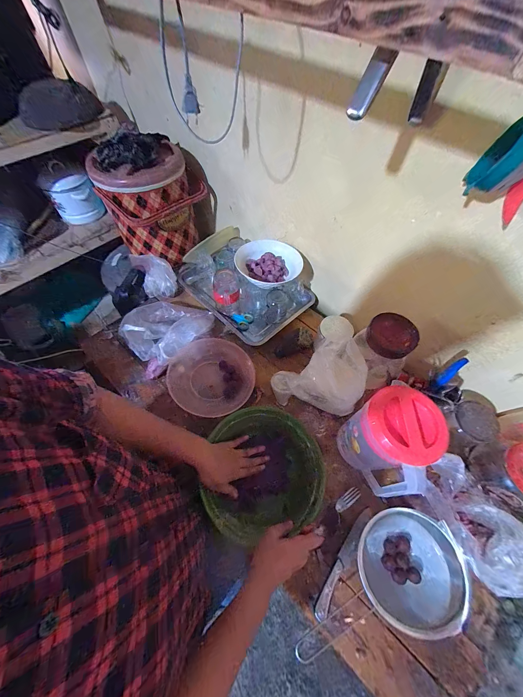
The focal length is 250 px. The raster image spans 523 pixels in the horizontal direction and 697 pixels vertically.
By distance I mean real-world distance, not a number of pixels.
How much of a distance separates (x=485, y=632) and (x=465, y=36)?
2.768ft

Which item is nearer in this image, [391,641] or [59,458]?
[59,458]

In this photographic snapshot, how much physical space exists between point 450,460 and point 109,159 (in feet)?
3.854

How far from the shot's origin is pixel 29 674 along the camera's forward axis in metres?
0.142

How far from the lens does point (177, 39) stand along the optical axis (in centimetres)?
51.2

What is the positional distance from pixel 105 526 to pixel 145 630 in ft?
0.287

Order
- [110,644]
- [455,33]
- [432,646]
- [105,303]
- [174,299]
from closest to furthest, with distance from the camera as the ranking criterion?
[110,644] → [455,33] → [432,646] → [174,299] → [105,303]

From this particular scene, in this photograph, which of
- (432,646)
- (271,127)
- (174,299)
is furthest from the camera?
(174,299)

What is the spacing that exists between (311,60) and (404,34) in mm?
423

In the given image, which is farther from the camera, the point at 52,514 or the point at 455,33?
the point at 455,33

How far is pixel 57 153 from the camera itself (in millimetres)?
926

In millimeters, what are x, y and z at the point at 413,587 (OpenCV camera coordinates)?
(270, 425, 450)

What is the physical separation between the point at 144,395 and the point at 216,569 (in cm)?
41.6

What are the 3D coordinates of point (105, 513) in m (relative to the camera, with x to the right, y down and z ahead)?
(-0.132, 0.140, 0.215)

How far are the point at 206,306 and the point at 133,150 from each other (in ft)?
1.667

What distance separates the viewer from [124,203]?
2.506ft

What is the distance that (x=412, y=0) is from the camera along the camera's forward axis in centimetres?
20.7

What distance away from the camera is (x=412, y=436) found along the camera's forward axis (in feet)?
1.330

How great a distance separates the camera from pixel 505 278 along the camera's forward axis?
449mm

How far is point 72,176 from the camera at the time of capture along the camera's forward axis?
0.955m

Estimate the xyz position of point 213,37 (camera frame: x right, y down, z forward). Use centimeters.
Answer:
(-9.6, -62.8, 51.1)

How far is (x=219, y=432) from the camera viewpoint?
1.746 feet
